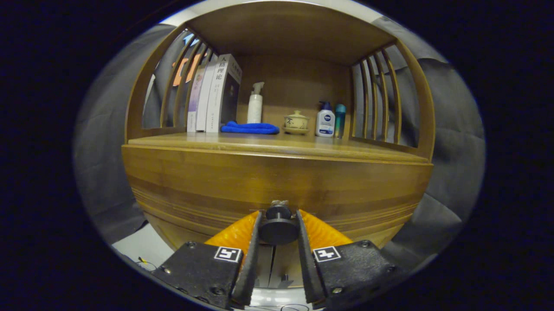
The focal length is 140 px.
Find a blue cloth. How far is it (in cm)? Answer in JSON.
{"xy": [252, 128], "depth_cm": 33.4}
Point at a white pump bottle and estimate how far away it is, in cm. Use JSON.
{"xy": [254, 104], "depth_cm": 40.6}
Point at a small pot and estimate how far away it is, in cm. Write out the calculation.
Pixel: (295, 120)
Endpoints: (284, 118), (308, 120)
Span in the image = √((308 - 284)² + (120 - 118)²) = 24 px
Actual span ≈ 7.3 cm
Depth = focal length · actual span / span in the image = 140 · 7.3 / 24 = 42.6 cm
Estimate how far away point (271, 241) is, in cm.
10.6
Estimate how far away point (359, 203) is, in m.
0.142
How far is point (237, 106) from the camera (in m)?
0.448
